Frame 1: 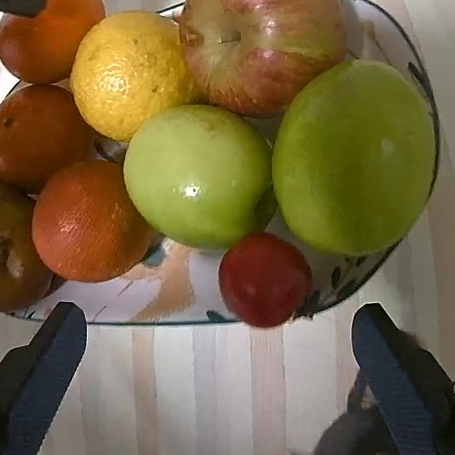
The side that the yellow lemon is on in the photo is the left.
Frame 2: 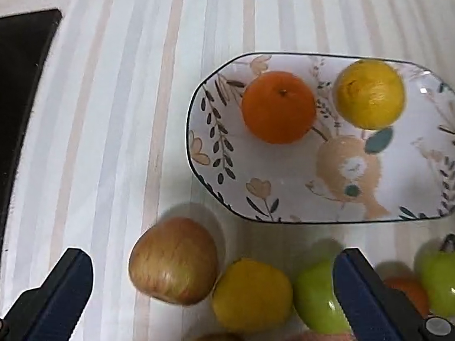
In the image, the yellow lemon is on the right.
